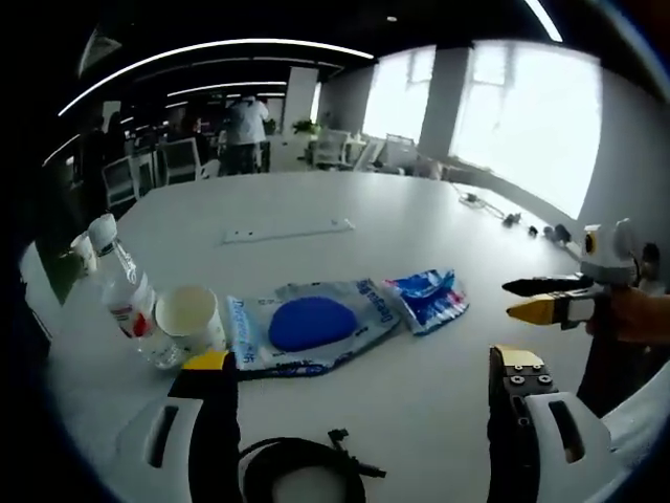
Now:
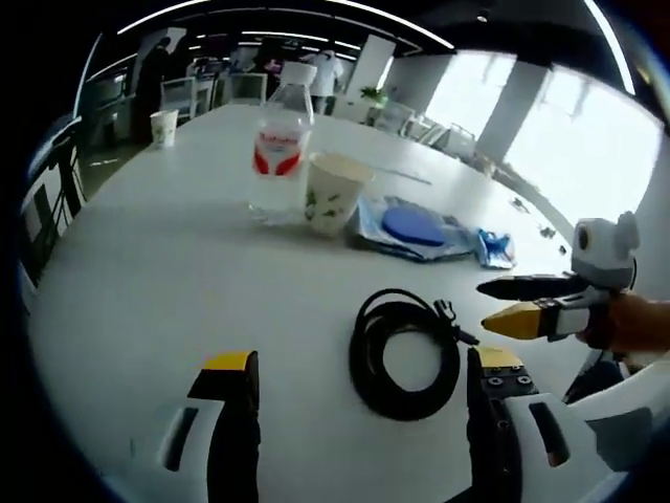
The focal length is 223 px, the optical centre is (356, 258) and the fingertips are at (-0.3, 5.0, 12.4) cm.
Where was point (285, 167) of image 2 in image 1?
[140, 328]
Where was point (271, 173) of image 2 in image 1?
[133, 336]
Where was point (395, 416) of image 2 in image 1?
out of view
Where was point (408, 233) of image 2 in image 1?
[301, 337]
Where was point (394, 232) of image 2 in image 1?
[281, 344]
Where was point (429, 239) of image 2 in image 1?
[332, 333]
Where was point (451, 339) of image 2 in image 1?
[352, 470]
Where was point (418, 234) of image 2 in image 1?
[315, 333]
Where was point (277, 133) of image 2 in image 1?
[112, 306]
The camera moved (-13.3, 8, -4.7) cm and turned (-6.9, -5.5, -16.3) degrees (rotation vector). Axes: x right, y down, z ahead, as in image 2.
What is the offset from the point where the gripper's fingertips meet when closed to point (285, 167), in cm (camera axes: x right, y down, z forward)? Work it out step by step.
Match in image 1: (140, 328)
Lens distortion: too large to triangulate
Depth ~ 19.3 cm
Right of the camera ~ -6.9 cm
Down from the camera ~ -8.8 cm
Offset = (right, down, depth) - fingertips = (-6.9, -8.8, 19.3) - (-0.3, 5.0, 12.4) = (-6.6, -13.8, 6.9) cm
If I closed now, would that point be between the fingertips? no
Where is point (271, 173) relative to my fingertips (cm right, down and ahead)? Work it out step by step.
Match in image 1: (133, 336)
Lens distortion: too large to triangulate
Depth ~ 19.2 cm
Right of the camera ~ -8.2 cm
Down from the camera ~ -8.2 cm
Offset = (right, down, depth) - fingertips = (-8.2, -8.2, 19.2) - (-0.3, 5.0, 12.4) = (-7.9, -13.2, 6.8) cm
If I closed now, would that point be between the fingertips? no
